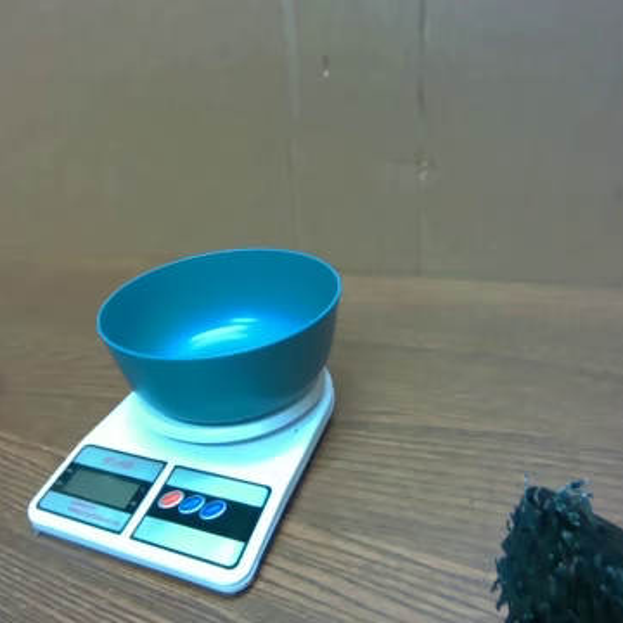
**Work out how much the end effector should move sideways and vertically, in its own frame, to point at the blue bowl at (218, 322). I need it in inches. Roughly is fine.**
1 in left; 5 in down

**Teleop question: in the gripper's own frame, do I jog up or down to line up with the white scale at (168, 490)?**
down

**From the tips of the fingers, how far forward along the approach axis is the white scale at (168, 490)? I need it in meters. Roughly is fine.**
approximately 0.19 m

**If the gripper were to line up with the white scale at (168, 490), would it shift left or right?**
left

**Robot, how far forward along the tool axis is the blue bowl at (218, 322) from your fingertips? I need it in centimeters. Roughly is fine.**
approximately 35 cm

